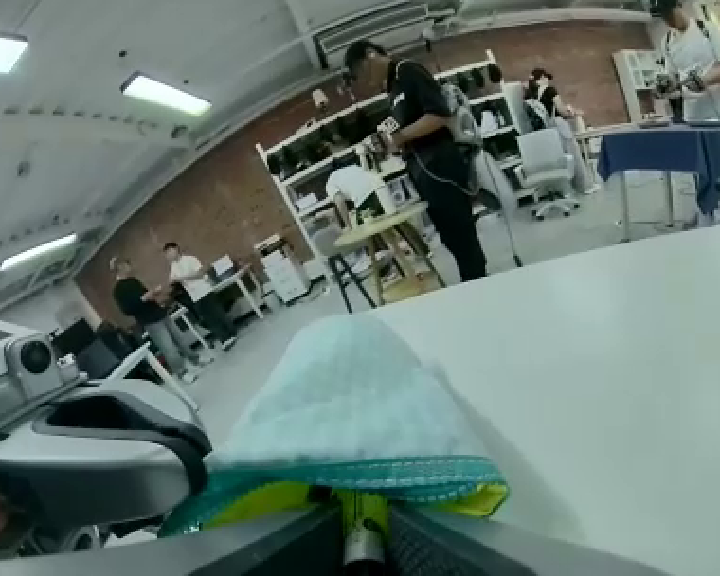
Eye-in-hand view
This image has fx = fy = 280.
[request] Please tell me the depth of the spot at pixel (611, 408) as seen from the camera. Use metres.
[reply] 0.12
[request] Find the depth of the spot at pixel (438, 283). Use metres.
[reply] 1.89
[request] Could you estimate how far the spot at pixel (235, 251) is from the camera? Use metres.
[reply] 4.29
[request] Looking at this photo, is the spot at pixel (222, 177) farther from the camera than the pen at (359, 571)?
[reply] yep
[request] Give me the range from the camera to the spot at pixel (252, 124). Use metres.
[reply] 3.81
